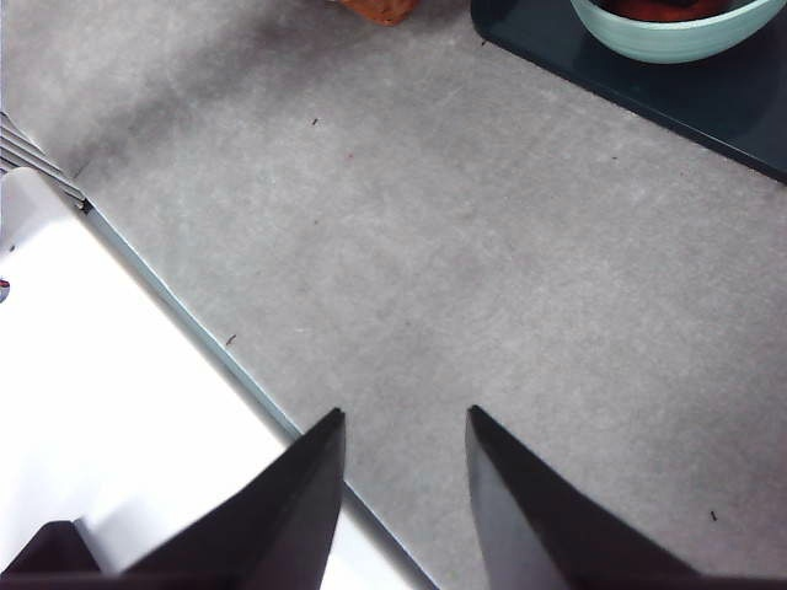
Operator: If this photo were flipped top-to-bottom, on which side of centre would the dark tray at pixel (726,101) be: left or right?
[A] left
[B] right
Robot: B
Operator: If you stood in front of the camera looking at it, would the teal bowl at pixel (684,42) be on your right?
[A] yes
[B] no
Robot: B
